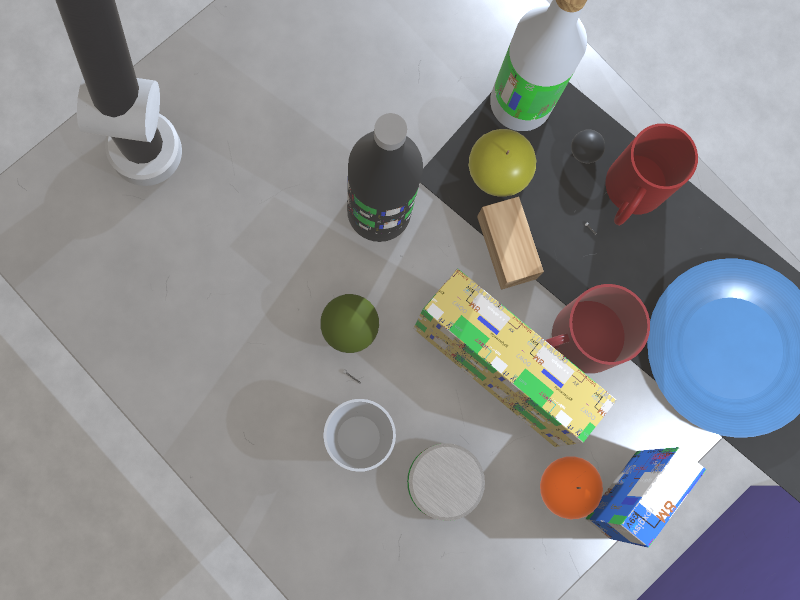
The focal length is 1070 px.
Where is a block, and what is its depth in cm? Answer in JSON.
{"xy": [510, 243], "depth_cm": 122.0}
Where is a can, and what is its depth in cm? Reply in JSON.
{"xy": [446, 482], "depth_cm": 118.7}
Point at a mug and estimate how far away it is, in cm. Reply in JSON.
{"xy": [657, 164], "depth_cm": 128.9}
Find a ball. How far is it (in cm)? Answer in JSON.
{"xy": [349, 323], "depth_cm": 117.8}
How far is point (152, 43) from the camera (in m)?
2.208
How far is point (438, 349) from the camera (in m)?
1.243
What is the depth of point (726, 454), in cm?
213.3
